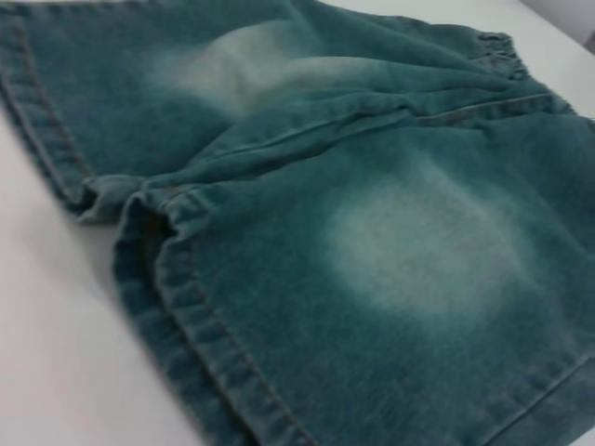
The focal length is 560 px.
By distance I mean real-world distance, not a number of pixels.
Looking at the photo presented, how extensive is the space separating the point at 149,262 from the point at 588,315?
247 millimetres

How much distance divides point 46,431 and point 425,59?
1.301 ft

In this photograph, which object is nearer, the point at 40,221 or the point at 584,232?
the point at 40,221

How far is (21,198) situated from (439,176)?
231 mm

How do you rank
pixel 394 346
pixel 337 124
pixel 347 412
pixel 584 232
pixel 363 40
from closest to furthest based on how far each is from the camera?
pixel 347 412
pixel 394 346
pixel 337 124
pixel 584 232
pixel 363 40

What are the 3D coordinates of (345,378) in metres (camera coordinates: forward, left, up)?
(0.225, -0.021, -0.061)

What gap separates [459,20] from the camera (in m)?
0.666

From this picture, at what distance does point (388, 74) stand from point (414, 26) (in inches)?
6.01

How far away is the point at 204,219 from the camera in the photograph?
224mm

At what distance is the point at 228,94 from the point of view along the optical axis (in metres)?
0.323

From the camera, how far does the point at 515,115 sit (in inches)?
18.16

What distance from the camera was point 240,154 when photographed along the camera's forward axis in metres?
0.257

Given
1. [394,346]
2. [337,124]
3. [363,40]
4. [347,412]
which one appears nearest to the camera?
[347,412]

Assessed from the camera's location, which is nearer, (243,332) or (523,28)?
(243,332)

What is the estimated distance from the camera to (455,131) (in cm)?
38.3

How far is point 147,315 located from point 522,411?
0.166m

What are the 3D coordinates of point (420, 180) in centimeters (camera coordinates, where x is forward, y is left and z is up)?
(33.7, -7.7, 2.7)

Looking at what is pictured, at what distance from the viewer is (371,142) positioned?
0.329 metres

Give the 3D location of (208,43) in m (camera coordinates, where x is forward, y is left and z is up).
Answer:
(0.369, 0.054, 0.119)

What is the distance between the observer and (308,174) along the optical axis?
28.4 centimetres

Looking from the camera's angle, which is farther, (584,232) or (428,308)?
(584,232)

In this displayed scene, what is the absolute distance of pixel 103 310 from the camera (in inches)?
8.23

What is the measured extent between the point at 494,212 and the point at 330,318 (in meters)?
0.165
